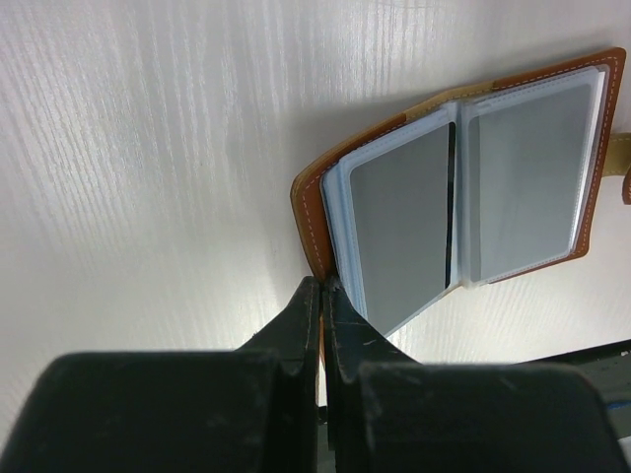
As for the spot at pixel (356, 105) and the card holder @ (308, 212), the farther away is the spot at pixel (356, 105).
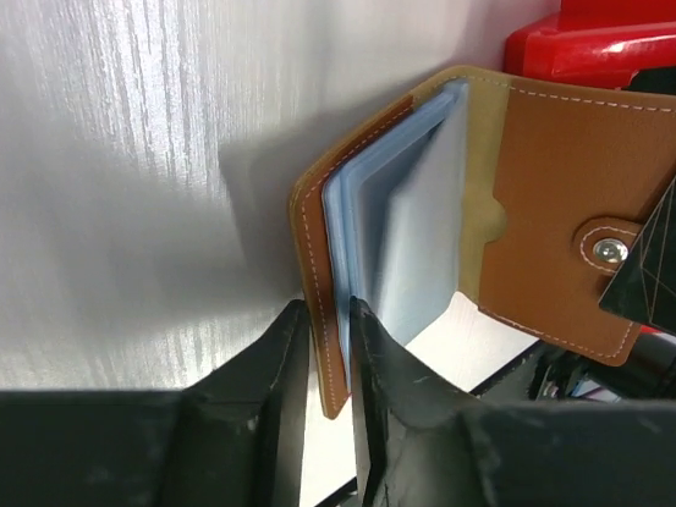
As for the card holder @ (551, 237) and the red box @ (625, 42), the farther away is the card holder.
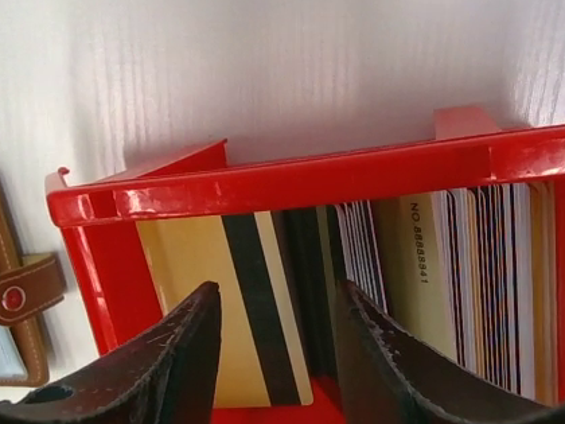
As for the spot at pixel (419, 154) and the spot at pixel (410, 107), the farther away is the spot at pixel (410, 107).
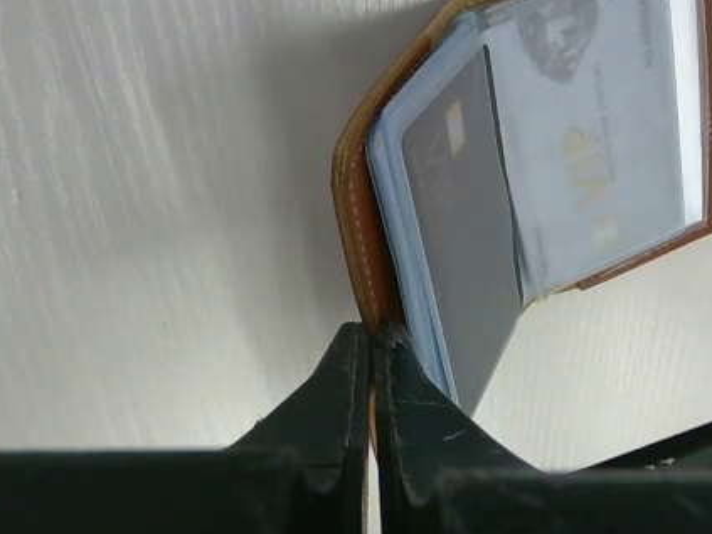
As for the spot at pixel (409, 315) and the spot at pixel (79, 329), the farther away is the spot at pixel (79, 329).
